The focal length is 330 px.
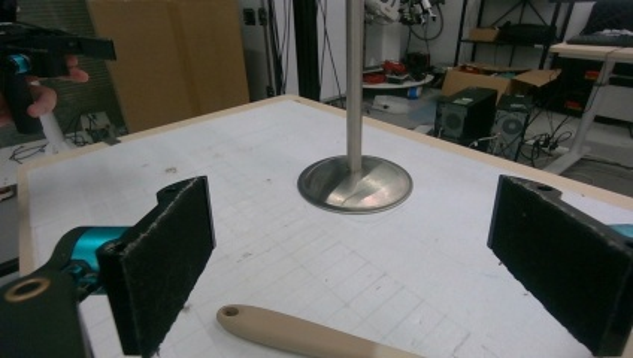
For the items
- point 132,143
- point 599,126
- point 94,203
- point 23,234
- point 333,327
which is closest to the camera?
point 333,327

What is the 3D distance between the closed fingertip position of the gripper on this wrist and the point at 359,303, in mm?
175

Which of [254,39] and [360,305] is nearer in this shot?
[360,305]

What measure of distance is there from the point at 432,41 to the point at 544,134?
1.815 m

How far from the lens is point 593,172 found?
1646mm

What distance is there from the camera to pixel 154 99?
1849 mm

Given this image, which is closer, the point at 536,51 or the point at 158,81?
the point at 158,81

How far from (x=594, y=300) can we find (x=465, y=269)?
0.241m

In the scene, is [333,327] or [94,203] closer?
[333,327]

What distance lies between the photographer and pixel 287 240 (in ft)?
1.082

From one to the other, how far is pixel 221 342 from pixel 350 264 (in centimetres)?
12.3

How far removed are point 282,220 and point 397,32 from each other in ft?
10.435

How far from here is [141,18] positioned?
5.415ft

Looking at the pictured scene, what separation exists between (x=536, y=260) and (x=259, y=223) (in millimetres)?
304

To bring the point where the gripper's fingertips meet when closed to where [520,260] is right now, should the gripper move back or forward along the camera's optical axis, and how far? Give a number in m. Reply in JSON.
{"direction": "back", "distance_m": 0.028}

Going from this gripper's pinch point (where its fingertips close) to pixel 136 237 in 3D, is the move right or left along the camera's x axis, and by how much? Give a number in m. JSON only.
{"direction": "left", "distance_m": 0.043}

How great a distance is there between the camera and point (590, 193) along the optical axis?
376 mm

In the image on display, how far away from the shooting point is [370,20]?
2.879 m

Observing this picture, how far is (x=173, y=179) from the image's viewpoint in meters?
0.454

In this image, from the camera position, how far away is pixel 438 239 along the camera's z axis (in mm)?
321

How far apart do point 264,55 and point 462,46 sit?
2033 millimetres

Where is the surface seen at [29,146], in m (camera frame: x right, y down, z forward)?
(-1.877, -0.207, 2.105)

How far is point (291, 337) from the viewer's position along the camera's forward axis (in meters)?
0.219

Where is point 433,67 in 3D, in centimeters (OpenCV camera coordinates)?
(119.0, -112.3, 328.0)

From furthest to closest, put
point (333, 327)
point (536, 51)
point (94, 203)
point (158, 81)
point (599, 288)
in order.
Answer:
1. point (536, 51)
2. point (158, 81)
3. point (94, 203)
4. point (333, 327)
5. point (599, 288)

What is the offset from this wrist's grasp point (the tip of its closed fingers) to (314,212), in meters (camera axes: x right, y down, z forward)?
(-0.011, 0.032, 0.258)

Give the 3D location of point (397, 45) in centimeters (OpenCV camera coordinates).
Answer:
(79.0, -129.0, 313.5)
